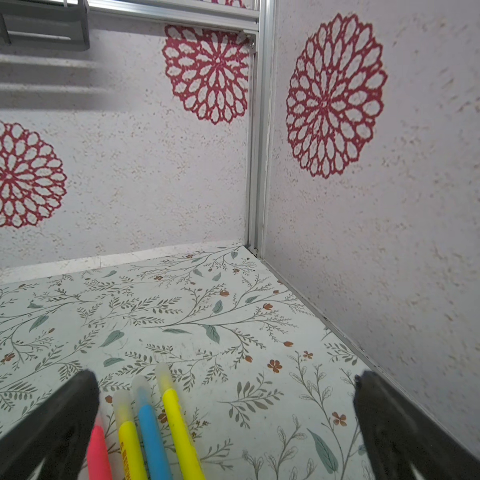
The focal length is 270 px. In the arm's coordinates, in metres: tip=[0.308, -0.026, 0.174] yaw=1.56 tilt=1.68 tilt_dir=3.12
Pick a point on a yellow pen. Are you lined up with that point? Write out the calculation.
Yellow pen: pixel (189, 461)
Spot straight below the gripper: below the image
Error right in the image ≈ -0.034 m
Error up in the image ≈ 0.070 m
Image right, in the arm's axes = (cos(yaw), sin(yaw)) = (cos(1.56), sin(1.56)) = (0.011, 1.000)
Image up, in the arm's axes = (-sin(yaw), cos(yaw)) = (-1.000, 0.011)
Move = error right × image right + error up × image up = -0.034 × (0.011, 1.000) + 0.070 × (-1.000, 0.011) = (-0.070, -0.033) m
Goal = tip + move = (0.308, -0.026) + (-0.070, -0.033) = (0.238, -0.059) m
Length of the move = √((-0.070)² + (-0.033)²) = 0.077 m
Lined up (within 0.02 m)? 0.077 ≥ 0.02, so no
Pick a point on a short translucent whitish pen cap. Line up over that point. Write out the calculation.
Short translucent whitish pen cap: pixel (141, 391)
Spot straight below the gripper: below the image
Error right in the image ≈ -0.089 m
Error up in the image ≈ 0.131 m
Image right, in the arm's axes = (cos(yaw), sin(yaw)) = (cos(1.56), sin(1.56)) = (0.011, 1.000)
Image up, in the arm's axes = (-sin(yaw), cos(yaw)) = (-1.000, 0.011)
Move = error right × image right + error up × image up = -0.089 × (0.011, 1.000) + 0.131 × (-1.000, 0.011) = (-0.132, -0.088) m
Goal = tip + move = (0.308, -0.026) + (-0.132, -0.088) = (0.176, -0.114) m
Length of the move = √((-0.132)² + (-0.088)²) = 0.159 m
Lined up before the move (within 0.02 m)? 0.159 ≥ 0.02, so no
